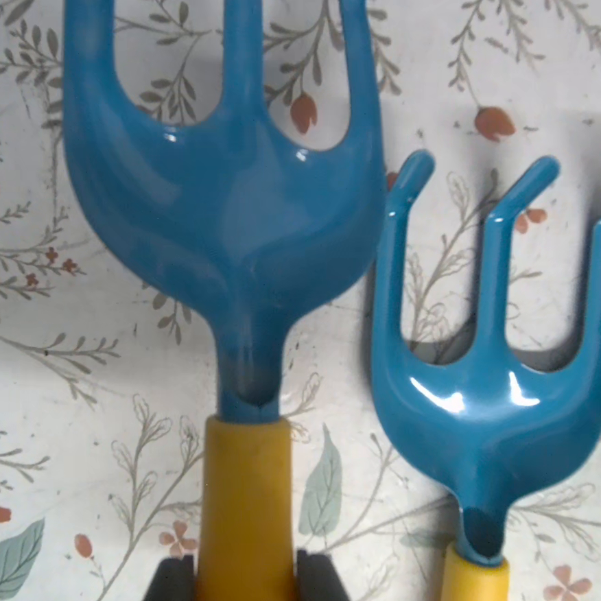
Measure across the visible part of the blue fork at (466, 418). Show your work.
Real size ≈ 6.4 cm
Opposite edges: (372, 387), (586, 459)
Size in pixels = √((586 - 372)² + (459 - 387)²) = 226 px
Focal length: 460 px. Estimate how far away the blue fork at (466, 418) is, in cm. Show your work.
Depth = focal length × real size / size in pixels = 460 × 6.4 / 226 = 13.0 cm
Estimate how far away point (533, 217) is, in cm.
14.1
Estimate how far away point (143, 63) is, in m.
0.143
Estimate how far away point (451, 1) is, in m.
0.137
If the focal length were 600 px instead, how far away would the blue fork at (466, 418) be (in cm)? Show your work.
Depth = focal length × real size / size in pixels = 600 × 6.4 / 226 = 17.0 cm
